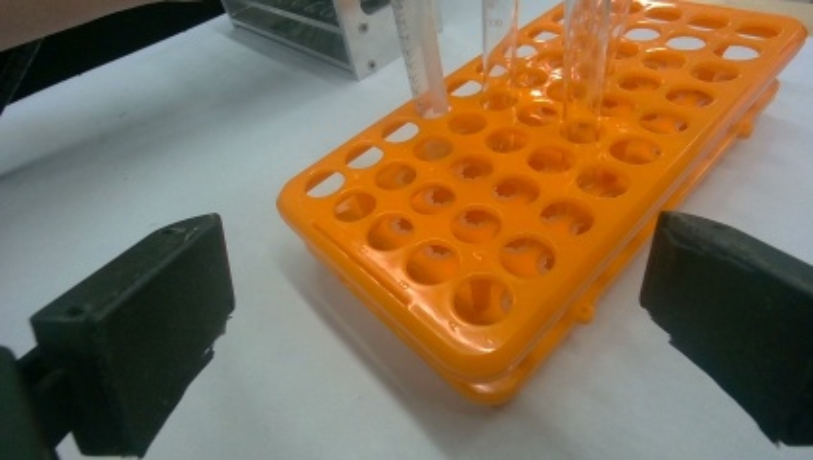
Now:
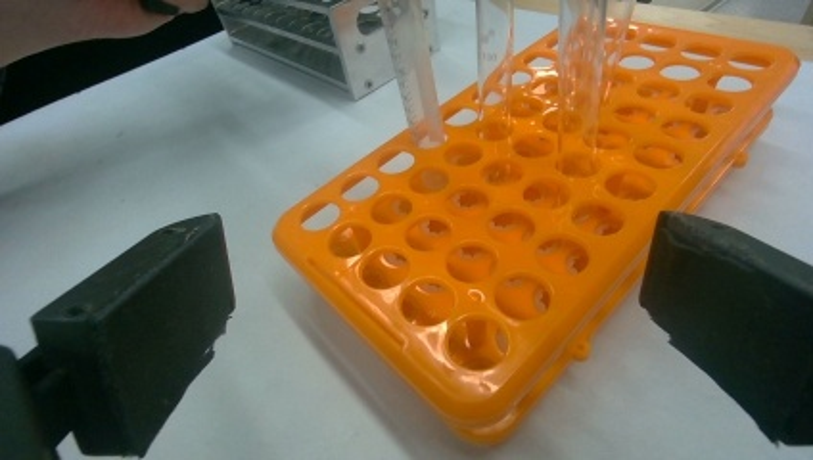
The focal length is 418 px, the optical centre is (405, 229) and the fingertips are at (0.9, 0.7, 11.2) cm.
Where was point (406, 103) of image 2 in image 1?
[411, 73]
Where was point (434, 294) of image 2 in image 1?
[439, 259]
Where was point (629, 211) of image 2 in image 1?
[634, 175]
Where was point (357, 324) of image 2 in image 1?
[362, 286]
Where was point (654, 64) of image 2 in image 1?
[660, 35]
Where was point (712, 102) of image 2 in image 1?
[718, 71]
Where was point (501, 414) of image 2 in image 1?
[504, 370]
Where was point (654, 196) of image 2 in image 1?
[659, 160]
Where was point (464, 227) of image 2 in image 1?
[469, 192]
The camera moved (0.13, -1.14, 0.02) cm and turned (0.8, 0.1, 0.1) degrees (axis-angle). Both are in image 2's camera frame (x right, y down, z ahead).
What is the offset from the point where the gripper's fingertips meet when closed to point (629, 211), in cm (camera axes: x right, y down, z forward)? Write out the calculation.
In image 1: (634, 175)
Lens distortion: small
Corrected for the turn = (634, 175) rotated by (-0.8, -0.1, -0.1) degrees = (633, 181)
Parallax in y = 181 − 211 = -30 px
Pixels from centre = 181 − 229 = -48 px
Depth = (focal length × move down − pixels from centre × move ahead) ÷ parallax = (418 × (-1.14) − (-48) × 0.02) ÷ (-30) = (-476.52 − (-0.96)) ÷ (-30) = -475.56 ÷ (-30) = 15.9 cm
Right of the camera = (x − centre x) × depth ÷ focal length = (629 − 405) × 15.9 ÷ 418 = 8.5 cm
Down from the camera = (y − centre y) × depth ÷ focal length = (211 − 229) × 15.9 ÷ 418 = -0.7 cm
From the fingertips = (right, down, depth) − fingertips = (8.5, -0.7, 15.9) − (0.9, 0.7, 11.2) = (7.6, -1.4, 4.7) cm
Would the fingertips close on that exact spot? no
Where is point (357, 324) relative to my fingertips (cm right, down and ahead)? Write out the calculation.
In image 1: (362, 286)
Lens distortion: small
Corrected for the turn = (362, 286) rotated by (-0.8, -0.1, -0.1) degrees = (361, 292)
Parallax in y = 292 − 324 = -32 px
Pixels from centre = 292 − 229 = 63 px
Depth = (focal length × move down − pixels from centre × move ahead) ÷ parallax = (418 × (-1.14) − 63 × 0.02) ÷ (-32) = (-476.52 − 1.26) ÷ (-32) = -477.78 ÷ (-32) = 14.9 cm
Right of the camera = (x − centre x) × depth ÷ focal length = (357 − 405) × 14.9 ÷ 418 = -1.7 cm
Down from the camera = (y − centre y) × depth ÷ focal length = (324 − 229) × 14.9 ÷ 418 = 3.4 cm
From the fingertips = (right, down, depth) − fingertips = (-1.7, 3.4, 14.9) − (0.9, 0.7, 11.2) = (-2.6, 2.7, 3.7) cm
Would the fingertips close on that exact spot? no
